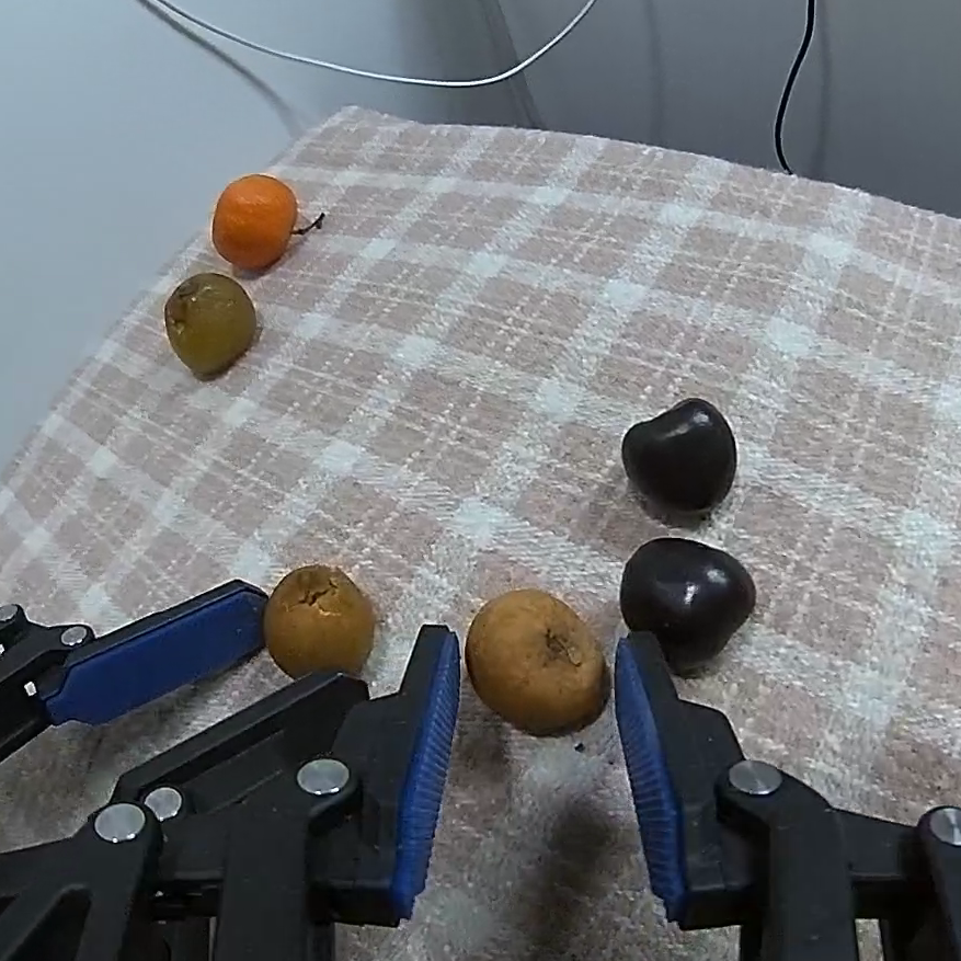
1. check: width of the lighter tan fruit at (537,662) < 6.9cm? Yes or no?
yes
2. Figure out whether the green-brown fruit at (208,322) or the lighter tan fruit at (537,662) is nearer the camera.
the lighter tan fruit
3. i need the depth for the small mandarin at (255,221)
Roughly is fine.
23cm
